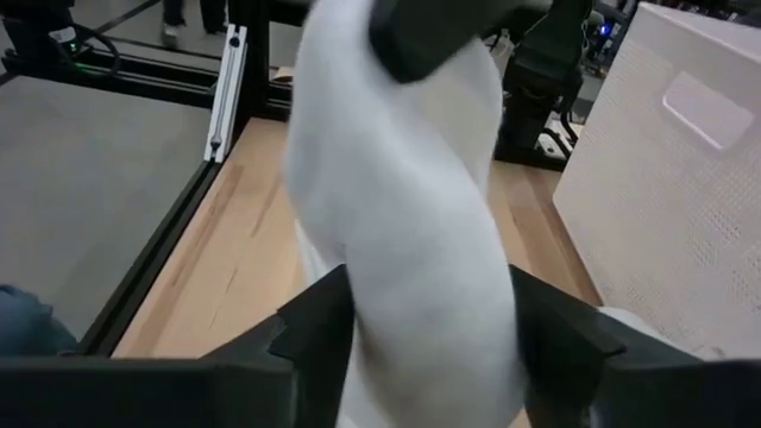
How far must the arm move sideways so the gripper is aligned with the white garment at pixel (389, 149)? A rough figure will do.
10 mm to the left
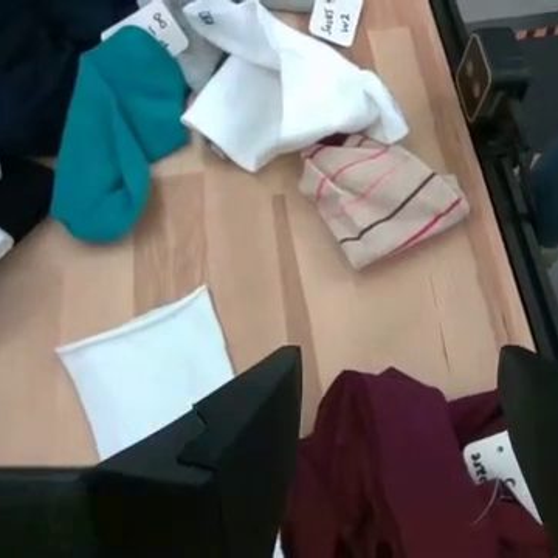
How far must the arm move sideways so the gripper is aligned with the teal sock?
1: 157 mm to the right
2: 157 mm to the left
2
